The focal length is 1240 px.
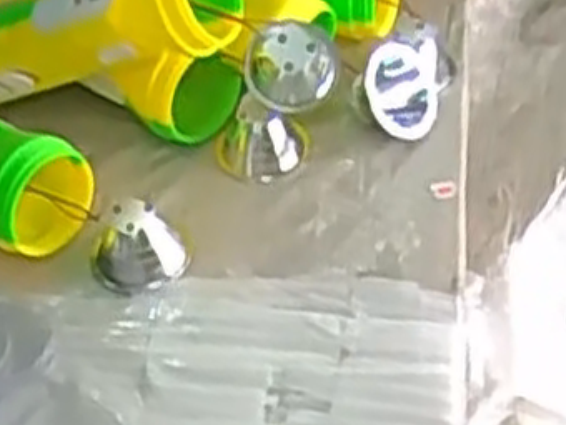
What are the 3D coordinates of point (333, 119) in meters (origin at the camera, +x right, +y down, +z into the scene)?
(0.024, -0.043, 0.576)

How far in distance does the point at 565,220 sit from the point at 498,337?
0.238 feet

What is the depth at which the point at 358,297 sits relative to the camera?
0.511 meters

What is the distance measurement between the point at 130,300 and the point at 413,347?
0.384 ft

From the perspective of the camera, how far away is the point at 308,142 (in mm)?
566

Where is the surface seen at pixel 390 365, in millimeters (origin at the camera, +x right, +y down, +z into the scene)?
(42, 60, 490)

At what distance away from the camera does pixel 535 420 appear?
0.572 meters

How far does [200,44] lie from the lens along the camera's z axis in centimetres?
49.4

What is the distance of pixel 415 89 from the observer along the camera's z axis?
0.567m

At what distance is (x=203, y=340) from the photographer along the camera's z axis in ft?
1.631

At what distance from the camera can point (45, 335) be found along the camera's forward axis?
1.626 feet

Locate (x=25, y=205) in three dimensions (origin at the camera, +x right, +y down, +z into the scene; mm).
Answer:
(-108, -3, 522)

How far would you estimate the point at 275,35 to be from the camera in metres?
0.522

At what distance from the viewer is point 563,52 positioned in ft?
2.243

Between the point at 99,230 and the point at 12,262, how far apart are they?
38 mm

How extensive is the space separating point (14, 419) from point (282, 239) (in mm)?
137
